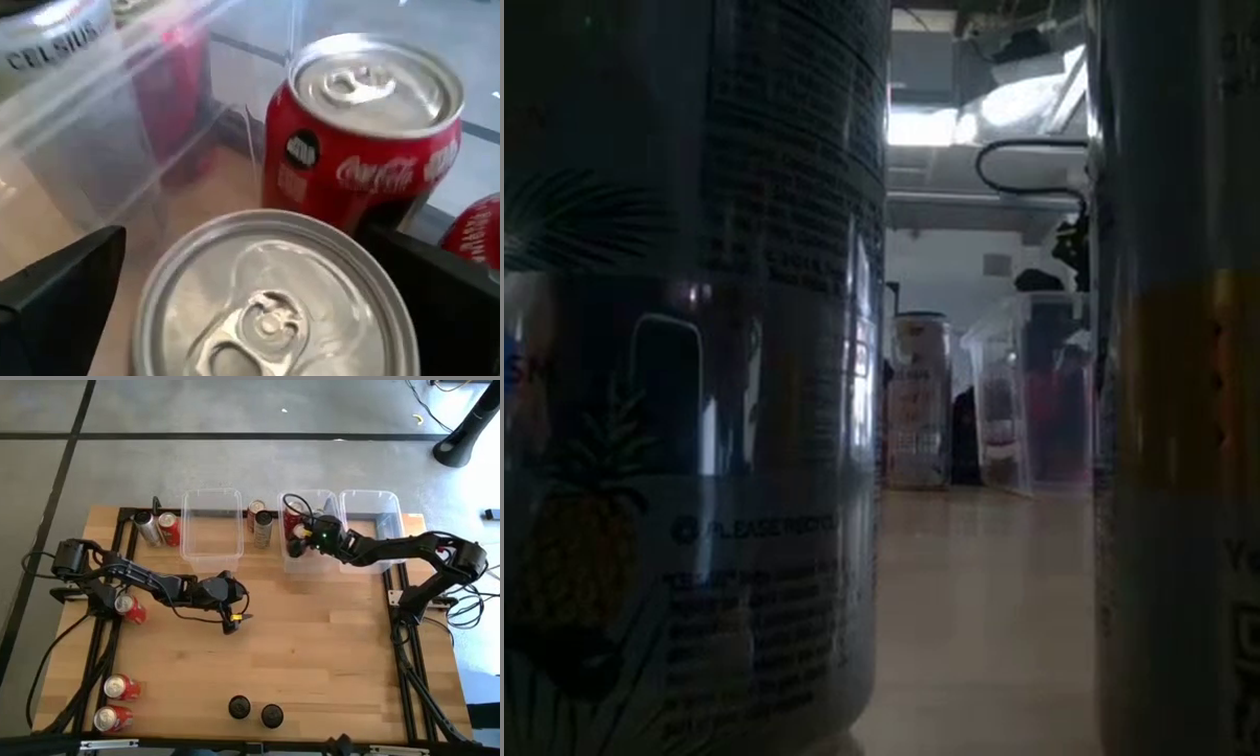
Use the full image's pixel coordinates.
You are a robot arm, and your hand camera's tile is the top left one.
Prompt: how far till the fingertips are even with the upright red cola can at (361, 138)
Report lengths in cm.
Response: Around 1.2 centimeters to go.

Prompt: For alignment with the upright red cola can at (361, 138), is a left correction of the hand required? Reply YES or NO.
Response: NO

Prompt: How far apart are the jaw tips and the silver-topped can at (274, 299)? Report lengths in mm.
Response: 35 millimeters, roughly.

